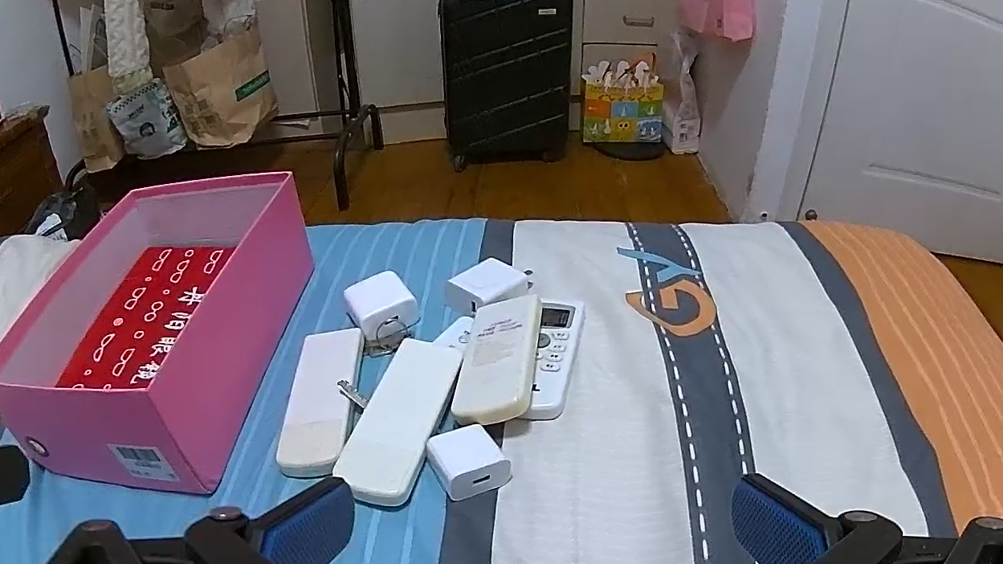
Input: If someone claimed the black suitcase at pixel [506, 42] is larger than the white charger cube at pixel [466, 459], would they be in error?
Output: No
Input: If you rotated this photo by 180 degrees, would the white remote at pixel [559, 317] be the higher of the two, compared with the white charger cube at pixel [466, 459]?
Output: No
